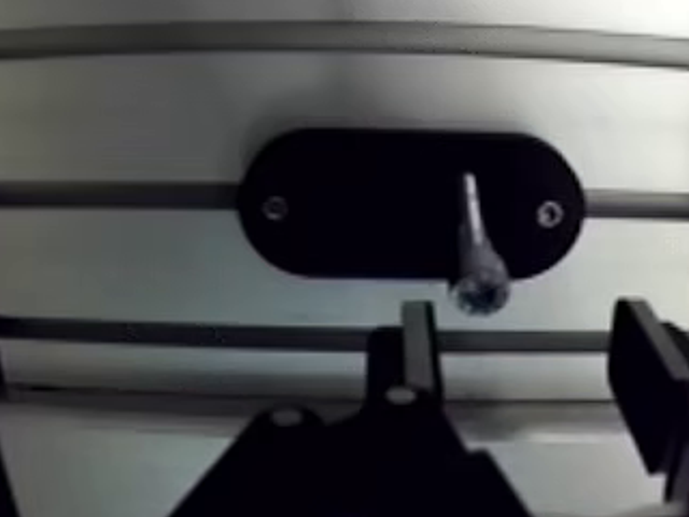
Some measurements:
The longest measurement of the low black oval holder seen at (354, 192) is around 4.1 in.
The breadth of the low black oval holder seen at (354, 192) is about 1.7 in.
